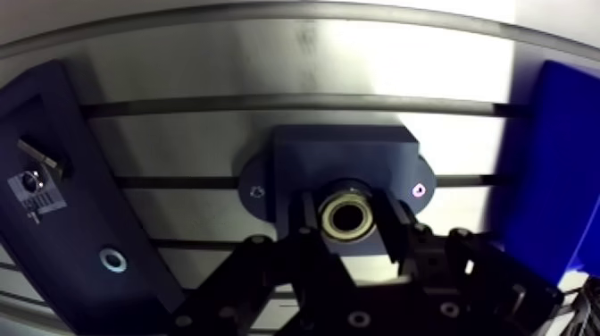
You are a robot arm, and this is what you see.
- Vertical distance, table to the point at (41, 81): 1.2 inches
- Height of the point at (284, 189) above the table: 1.0 inches
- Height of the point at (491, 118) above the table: 0.0 inches
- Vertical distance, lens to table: 7.1 inches
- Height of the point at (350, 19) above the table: 0.0 inches
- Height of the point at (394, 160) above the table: 1.0 inches
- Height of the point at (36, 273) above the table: 0.9 inches
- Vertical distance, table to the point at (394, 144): 0.9 inches
